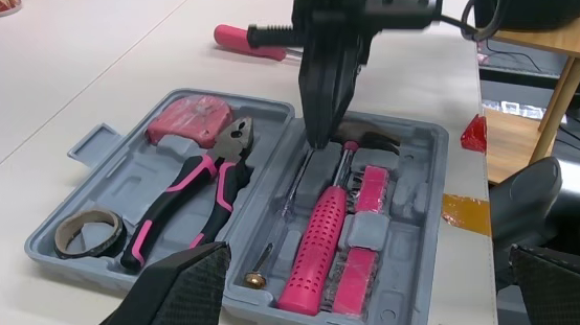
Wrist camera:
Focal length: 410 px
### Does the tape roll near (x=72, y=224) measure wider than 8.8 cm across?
No

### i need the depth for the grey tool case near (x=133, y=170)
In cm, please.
32.1

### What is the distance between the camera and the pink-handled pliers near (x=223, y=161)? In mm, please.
316

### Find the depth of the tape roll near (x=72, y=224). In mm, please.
274

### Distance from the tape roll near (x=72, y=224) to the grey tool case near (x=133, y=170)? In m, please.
0.065

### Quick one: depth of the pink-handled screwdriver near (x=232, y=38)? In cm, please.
45.4

